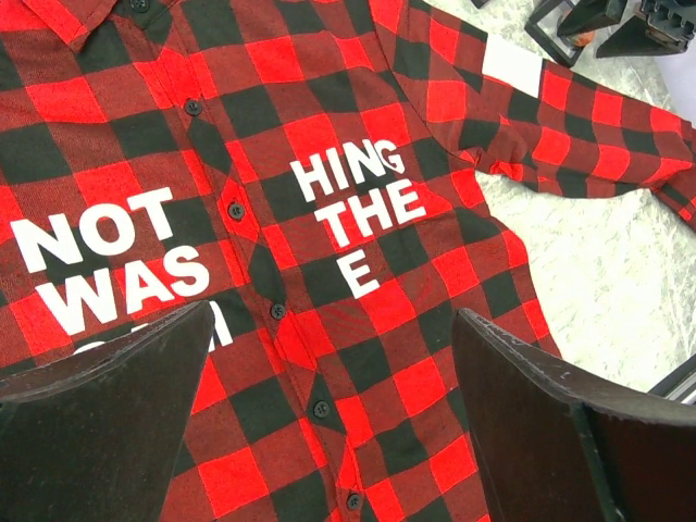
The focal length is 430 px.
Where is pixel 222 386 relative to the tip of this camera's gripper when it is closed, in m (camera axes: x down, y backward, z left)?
(0.072, -0.160, 0.084)

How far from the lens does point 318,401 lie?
328mm

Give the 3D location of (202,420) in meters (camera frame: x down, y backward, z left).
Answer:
(0.111, -0.302, 0.102)

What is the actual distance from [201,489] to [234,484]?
23mm

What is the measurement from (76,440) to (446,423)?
1.123ft

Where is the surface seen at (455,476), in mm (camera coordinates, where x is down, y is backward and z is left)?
(186, -368, -95)

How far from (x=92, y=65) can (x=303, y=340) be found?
0.26m

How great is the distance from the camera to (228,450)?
12.06 inches

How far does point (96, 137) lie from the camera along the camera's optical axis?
0.30 meters

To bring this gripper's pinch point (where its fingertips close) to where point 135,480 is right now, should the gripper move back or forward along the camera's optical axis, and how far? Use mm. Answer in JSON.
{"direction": "back", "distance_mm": 51}

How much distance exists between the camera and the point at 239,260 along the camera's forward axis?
1.077 ft

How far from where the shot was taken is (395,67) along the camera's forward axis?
392 mm

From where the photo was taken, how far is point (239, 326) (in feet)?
1.05

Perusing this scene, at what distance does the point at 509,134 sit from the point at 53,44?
0.38 meters

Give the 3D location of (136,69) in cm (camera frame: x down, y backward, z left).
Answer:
(-14.7, -31.8, 15.9)

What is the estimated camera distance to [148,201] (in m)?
0.31

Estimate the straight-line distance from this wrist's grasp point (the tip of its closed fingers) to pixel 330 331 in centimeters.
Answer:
19.7

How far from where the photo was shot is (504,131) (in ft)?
1.32

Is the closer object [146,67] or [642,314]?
[146,67]

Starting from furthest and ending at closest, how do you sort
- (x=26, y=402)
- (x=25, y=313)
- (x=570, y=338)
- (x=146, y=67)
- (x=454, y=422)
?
(x=570, y=338)
(x=454, y=422)
(x=146, y=67)
(x=25, y=313)
(x=26, y=402)

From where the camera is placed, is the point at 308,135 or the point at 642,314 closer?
the point at 308,135

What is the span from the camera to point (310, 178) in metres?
0.35

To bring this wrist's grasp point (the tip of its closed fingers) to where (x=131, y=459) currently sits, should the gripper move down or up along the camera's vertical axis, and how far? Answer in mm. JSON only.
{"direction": "down", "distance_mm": 27}

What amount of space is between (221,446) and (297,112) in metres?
0.27

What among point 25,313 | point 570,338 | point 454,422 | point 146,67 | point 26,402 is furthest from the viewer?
point 570,338

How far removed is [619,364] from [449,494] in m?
0.24

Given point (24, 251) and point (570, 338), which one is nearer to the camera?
point (24, 251)
